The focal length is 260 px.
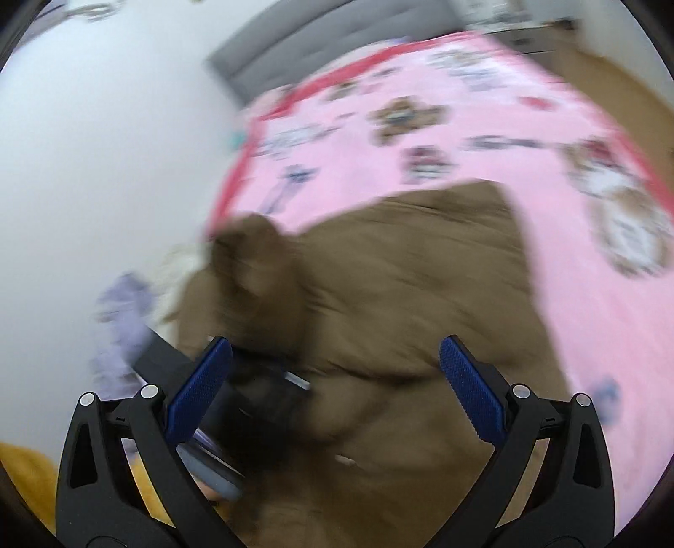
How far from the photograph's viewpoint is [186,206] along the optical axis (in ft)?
3.42

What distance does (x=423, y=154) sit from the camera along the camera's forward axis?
450 mm

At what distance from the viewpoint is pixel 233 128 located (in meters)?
1.40

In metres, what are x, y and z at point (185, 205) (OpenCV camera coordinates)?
(-0.701, -0.284, 1.035)

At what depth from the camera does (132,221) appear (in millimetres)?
785

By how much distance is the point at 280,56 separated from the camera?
1.19 meters

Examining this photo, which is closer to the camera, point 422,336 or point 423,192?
point 422,336

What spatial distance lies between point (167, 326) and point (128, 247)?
0.51m

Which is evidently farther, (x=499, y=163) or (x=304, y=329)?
(x=499, y=163)

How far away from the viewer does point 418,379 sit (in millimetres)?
216

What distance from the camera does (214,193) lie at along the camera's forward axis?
1.21 meters

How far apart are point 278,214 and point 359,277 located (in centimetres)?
43.7

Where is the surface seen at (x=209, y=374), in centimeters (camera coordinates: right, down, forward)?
(-4.9, 4.1, 8.5)

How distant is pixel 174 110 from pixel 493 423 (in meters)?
1.59

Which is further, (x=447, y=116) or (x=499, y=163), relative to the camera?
(x=447, y=116)

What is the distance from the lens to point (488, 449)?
139 millimetres

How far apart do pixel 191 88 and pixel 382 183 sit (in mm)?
1475

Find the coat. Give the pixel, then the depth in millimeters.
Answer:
(400, 295), 223 millimeters
